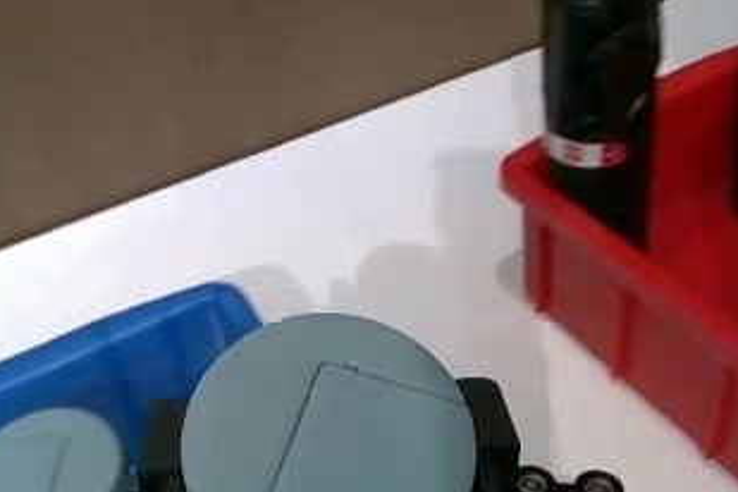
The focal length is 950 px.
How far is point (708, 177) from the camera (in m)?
0.45
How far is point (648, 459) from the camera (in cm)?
34.9
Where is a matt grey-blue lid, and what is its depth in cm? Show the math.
Location: (326, 440)
Edges: (185, 473), (473, 460)
Size in pixels = sqrt((473 - 185)**2 + (473 - 460)**2) = 288 px
Physical size ~ 5.0 cm
Depth = focal length * physical size / size in pixels = 950 * 5.0 / 288 = 16.5 cm
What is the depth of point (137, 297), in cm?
45.8
